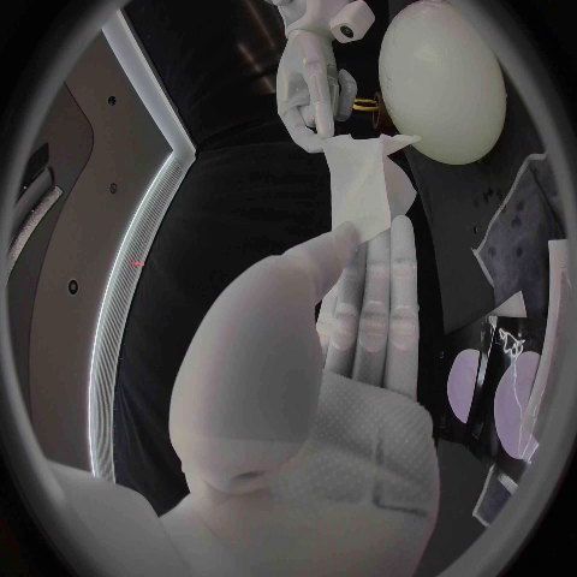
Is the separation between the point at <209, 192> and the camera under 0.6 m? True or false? false
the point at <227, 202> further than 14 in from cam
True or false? true
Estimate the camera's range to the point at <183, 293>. 738 mm
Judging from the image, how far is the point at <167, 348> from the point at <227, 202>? 710 mm
